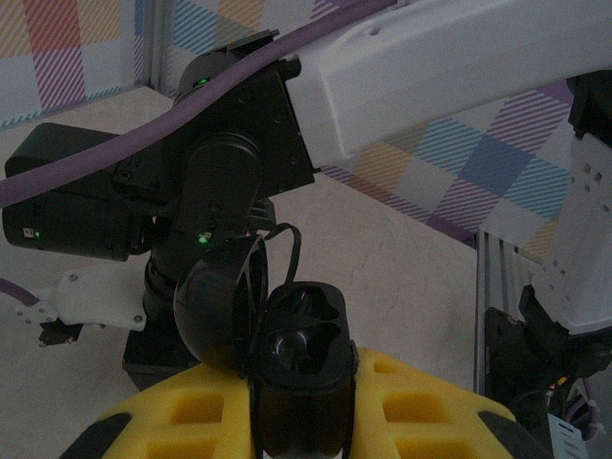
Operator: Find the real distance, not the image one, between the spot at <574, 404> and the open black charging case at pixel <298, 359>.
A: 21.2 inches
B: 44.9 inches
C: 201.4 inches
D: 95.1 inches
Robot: A
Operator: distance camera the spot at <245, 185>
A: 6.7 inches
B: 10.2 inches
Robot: A
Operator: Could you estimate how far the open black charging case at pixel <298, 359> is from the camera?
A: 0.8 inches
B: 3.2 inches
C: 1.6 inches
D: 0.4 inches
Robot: B
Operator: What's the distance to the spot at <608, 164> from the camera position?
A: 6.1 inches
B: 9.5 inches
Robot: B
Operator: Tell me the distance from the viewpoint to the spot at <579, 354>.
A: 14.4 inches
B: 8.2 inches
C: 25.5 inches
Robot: A
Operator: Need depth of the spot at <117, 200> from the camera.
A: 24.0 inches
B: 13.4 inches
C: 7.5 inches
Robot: C
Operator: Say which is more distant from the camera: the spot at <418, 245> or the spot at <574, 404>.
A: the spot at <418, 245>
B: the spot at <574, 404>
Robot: A
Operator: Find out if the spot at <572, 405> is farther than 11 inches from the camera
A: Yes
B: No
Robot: A
